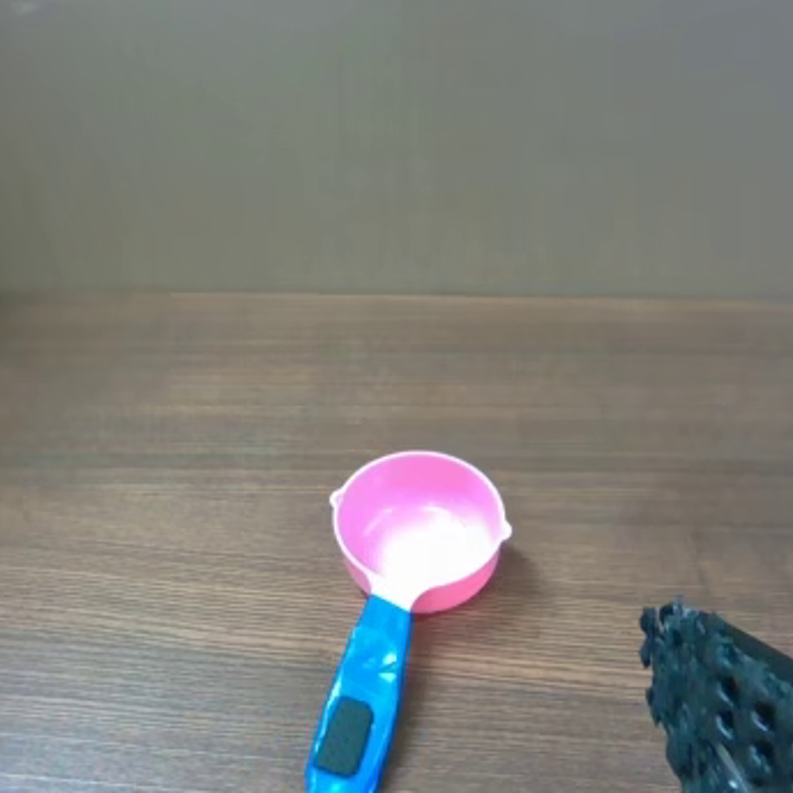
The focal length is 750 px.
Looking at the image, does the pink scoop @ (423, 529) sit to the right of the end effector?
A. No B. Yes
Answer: B
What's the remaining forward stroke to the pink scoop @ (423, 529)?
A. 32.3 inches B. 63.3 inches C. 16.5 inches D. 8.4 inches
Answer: D
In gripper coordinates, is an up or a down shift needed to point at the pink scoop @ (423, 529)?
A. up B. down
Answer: B
